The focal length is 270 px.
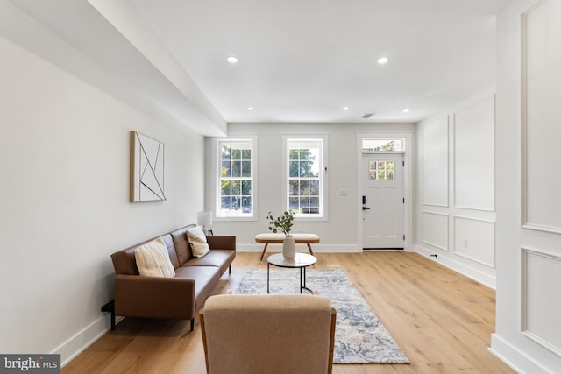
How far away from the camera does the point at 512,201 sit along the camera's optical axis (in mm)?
1929

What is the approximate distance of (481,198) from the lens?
12.2ft

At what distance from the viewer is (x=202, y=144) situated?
5332 millimetres

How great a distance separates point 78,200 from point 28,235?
0.45 meters

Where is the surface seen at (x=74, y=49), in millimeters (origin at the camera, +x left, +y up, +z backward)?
(1525, 1021, -1988)

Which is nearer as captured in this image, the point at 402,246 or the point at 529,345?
the point at 529,345

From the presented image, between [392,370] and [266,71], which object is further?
[266,71]

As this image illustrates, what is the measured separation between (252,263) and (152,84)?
10.3ft

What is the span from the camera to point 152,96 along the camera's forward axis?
3.03 meters

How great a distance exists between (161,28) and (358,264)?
4.20 m

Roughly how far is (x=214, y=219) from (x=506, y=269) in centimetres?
460

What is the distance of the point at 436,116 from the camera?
4.82m

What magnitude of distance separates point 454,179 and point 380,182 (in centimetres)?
145

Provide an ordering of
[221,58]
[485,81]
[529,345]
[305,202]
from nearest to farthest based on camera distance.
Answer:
[529,345] → [221,58] → [485,81] → [305,202]

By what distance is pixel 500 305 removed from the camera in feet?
6.70

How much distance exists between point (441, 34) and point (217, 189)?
4391 mm

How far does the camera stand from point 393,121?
5.39 metres

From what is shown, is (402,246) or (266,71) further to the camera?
(402,246)

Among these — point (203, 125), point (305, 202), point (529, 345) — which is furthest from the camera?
point (305, 202)

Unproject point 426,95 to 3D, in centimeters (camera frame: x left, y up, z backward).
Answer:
(-212, 132, -389)

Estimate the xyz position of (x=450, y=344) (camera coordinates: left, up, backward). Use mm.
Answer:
(-1410, -1305, -2217)

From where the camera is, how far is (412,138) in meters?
5.50

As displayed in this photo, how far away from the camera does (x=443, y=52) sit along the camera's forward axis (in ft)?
8.70
